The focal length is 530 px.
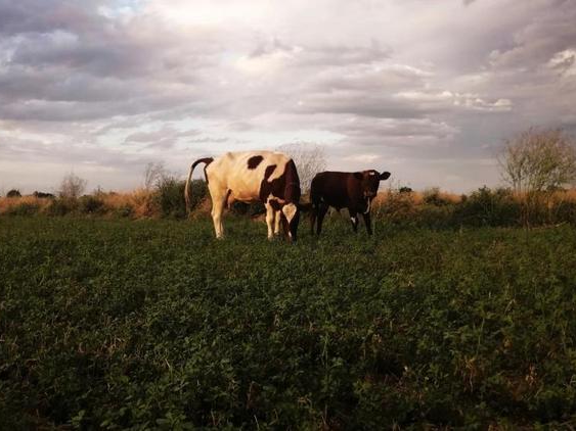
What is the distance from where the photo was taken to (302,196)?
856 inches

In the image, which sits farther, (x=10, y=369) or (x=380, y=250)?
(x=380, y=250)

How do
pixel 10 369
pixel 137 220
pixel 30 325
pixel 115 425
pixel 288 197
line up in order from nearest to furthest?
pixel 115 425, pixel 10 369, pixel 30 325, pixel 288 197, pixel 137 220

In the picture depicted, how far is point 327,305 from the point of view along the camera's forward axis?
608 cm

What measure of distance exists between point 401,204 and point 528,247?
27.2 ft

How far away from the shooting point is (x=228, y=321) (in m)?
5.54

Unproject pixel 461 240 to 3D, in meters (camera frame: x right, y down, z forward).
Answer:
(4.00, 0.58, 12.24)

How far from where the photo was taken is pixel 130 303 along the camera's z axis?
6611 millimetres

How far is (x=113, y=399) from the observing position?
4.21 metres

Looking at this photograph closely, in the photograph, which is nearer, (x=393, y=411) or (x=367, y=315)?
(x=393, y=411)

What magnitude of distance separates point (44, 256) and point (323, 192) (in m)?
7.51

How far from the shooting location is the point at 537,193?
17.2 m

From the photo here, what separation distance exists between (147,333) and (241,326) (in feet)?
3.12

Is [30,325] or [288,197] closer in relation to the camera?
[30,325]

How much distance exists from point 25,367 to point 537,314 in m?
5.47

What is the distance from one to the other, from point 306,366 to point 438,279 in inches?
138

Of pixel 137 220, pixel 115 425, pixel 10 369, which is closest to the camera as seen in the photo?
pixel 115 425

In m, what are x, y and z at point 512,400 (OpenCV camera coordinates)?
(1.78, 1.47, 4.23)

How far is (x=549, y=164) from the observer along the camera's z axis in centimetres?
1715

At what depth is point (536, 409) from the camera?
4014 mm

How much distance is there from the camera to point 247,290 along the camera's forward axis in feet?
22.7

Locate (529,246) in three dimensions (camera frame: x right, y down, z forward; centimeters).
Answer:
(499, 65, 1099)

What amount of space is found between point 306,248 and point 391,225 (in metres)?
6.53
